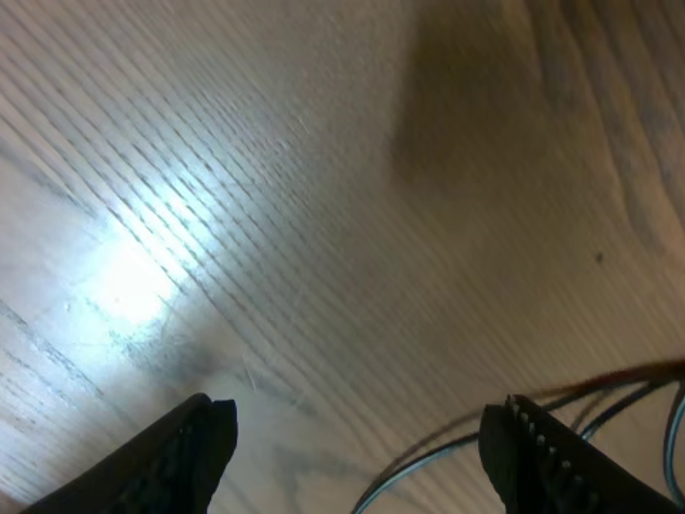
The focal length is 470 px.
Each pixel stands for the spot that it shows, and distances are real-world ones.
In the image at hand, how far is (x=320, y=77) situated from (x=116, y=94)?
8.3 centimetres

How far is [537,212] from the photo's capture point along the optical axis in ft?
0.69

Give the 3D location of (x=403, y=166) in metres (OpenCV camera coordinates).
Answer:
(0.027, -0.040, 0.202)

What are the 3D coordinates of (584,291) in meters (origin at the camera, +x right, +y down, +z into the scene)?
(0.120, 0.017, 0.224)

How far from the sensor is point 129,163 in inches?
7.85

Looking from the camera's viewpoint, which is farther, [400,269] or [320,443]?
[320,443]

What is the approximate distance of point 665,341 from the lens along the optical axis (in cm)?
23.5

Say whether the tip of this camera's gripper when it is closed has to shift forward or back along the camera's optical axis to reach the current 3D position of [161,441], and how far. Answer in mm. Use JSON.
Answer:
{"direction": "back", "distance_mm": 21}

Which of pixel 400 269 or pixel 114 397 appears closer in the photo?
pixel 400 269

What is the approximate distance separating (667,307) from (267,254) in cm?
20.2

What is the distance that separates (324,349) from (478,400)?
89mm

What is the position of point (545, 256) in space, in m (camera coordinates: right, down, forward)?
(0.097, 0.000, 0.217)

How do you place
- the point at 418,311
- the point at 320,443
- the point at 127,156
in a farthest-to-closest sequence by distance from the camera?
the point at 320,443
the point at 418,311
the point at 127,156

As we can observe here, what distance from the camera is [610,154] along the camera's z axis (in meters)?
0.20

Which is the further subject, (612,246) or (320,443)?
(320,443)

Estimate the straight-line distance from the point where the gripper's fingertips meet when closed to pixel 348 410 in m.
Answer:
0.16

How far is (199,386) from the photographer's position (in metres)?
0.24

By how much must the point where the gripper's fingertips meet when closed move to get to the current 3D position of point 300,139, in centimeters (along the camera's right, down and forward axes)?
(-2.0, -8.4, 10.2)

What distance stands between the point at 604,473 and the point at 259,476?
0.768 ft

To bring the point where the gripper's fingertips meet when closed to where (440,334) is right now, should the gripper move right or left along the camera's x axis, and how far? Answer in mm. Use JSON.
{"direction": "right", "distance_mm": 47}

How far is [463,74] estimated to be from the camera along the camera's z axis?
0.620ft

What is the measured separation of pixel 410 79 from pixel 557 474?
0.16 m

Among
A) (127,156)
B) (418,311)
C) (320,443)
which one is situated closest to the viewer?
(127,156)

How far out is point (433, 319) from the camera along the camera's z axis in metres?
0.23

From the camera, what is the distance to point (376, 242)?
21.4 cm

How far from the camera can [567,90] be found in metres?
0.19

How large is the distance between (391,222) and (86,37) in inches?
5.63
